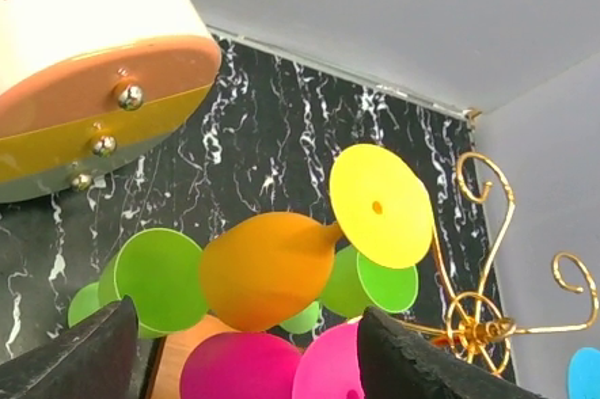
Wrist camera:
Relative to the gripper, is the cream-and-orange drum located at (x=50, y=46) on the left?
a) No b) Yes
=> b
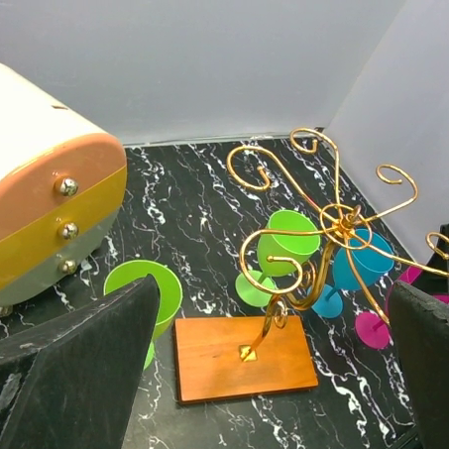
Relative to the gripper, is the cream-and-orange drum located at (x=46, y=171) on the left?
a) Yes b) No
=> a
